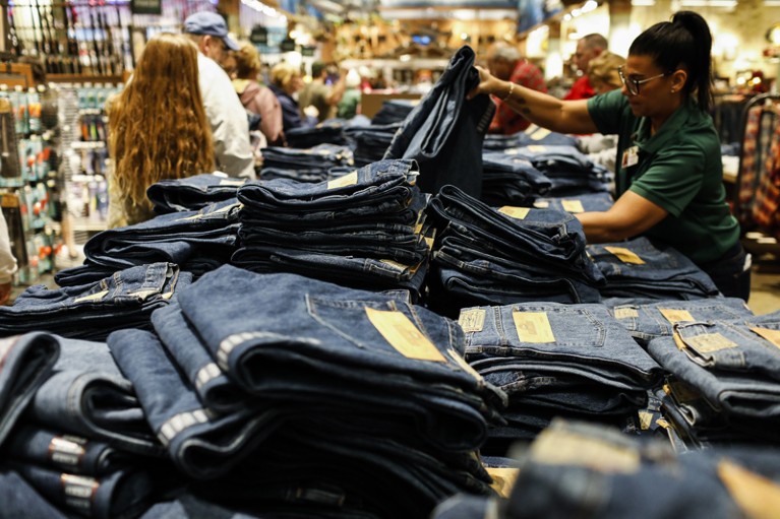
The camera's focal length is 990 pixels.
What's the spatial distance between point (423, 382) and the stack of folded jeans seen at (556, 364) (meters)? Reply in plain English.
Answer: Going straight from point (423, 382) to the stack of folded jeans seen at (556, 364) covers 0.42 meters.
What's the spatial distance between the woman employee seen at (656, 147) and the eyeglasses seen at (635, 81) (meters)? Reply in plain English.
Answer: Going straight from the woman employee seen at (656, 147) to the eyeglasses seen at (635, 81) covers 0.19 meters.
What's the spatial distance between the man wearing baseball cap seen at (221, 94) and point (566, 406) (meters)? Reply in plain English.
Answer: Going straight from the man wearing baseball cap seen at (221, 94) to point (566, 406) covers 2.02 meters.
